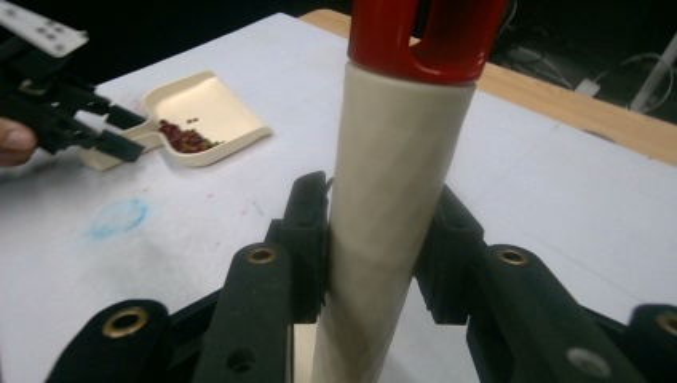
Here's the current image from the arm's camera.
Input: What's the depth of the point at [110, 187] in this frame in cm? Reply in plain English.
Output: I'd say 35.2 cm.
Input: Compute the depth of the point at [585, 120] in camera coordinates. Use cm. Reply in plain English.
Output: 38.2 cm from the camera.
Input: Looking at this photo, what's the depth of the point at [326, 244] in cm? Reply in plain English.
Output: 8.5 cm.
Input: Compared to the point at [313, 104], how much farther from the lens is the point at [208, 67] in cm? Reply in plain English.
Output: Approximately 9.3 cm.
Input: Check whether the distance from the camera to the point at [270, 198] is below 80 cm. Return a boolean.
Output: true
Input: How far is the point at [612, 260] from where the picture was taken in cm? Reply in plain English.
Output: 24.8 cm from the camera.
